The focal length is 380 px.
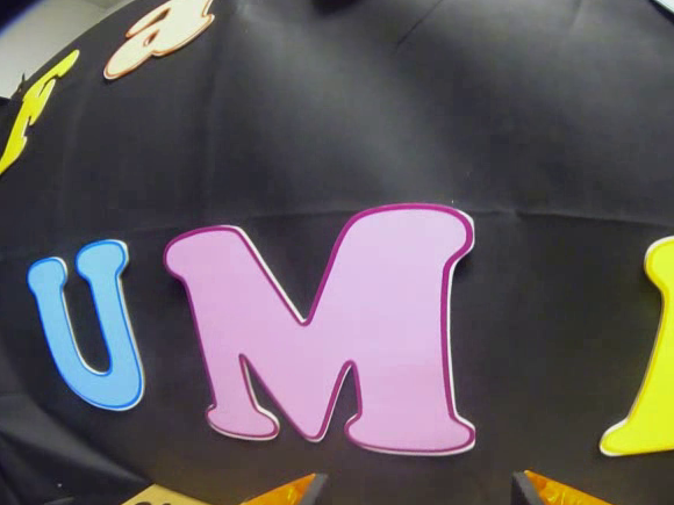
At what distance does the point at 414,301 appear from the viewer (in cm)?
33.6

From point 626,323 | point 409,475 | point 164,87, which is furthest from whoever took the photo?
point 164,87

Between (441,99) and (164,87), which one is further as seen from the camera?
(164,87)

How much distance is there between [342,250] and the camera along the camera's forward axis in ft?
1.165

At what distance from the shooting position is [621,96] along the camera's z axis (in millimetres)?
254

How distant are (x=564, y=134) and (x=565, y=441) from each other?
36.9 centimetres

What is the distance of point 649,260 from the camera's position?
249mm

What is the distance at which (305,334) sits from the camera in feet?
1.237

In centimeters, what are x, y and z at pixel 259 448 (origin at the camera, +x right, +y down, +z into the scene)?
(-12.3, 29.8, 44.3)

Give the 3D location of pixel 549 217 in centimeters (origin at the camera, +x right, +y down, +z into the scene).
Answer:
(18.3, -4.3, 28.9)

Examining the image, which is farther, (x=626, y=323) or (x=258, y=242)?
(x=258, y=242)

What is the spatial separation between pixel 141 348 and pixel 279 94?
1.362 feet

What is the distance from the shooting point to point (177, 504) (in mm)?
623

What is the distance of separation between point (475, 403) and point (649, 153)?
340 mm

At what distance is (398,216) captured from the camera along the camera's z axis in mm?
335

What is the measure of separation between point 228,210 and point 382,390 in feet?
0.906

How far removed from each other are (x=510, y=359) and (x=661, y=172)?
0.263 m

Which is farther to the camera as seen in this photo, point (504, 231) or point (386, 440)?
point (386, 440)

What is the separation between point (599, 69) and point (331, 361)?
0.448m

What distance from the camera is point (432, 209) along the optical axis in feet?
1.061

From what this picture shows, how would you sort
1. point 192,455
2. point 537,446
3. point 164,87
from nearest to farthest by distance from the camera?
point 537,446 < point 164,87 < point 192,455

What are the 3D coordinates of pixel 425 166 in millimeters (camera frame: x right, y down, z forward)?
(77, -92, 328)

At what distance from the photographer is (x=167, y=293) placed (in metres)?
0.438
